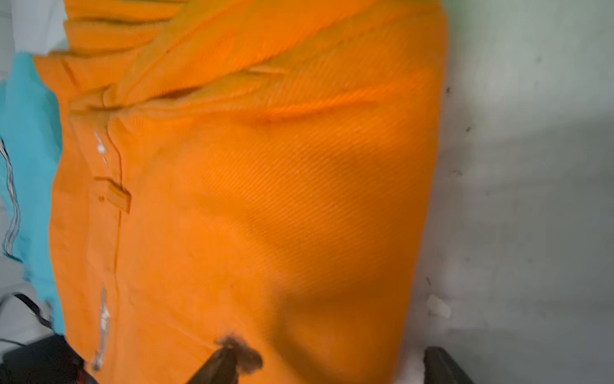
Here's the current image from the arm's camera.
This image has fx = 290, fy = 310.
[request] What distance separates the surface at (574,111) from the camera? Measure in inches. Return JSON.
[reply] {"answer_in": 2.6}
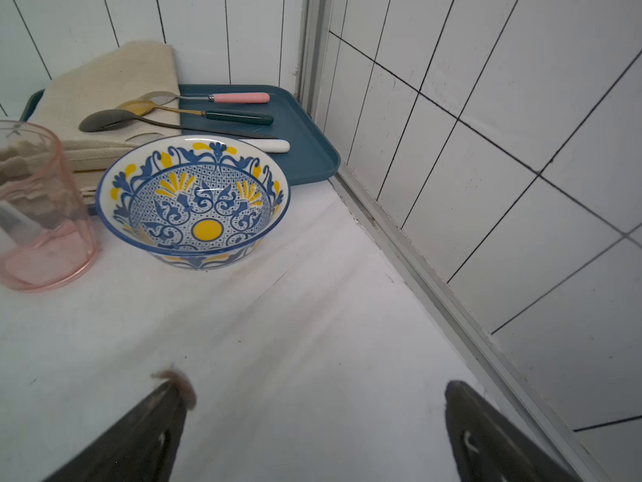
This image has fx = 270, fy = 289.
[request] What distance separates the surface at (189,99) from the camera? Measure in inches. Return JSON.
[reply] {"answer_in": 17.2}
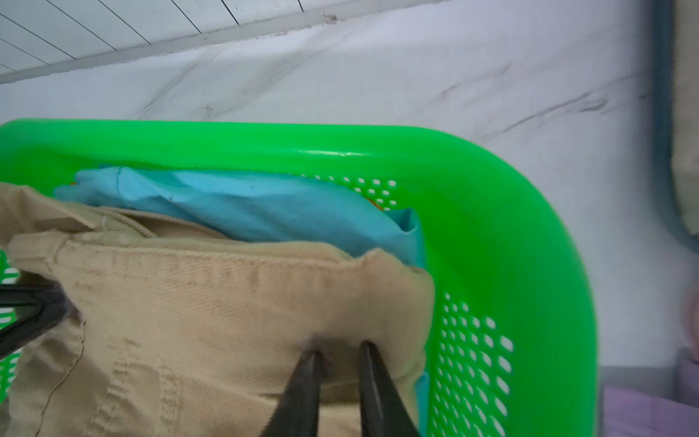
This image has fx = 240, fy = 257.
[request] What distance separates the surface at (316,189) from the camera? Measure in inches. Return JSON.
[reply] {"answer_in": 4.4}
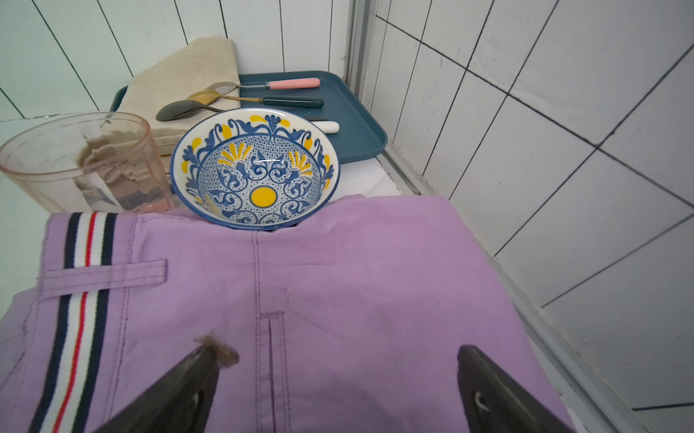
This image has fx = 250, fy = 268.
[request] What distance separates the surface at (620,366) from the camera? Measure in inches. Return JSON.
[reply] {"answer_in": 8.7}
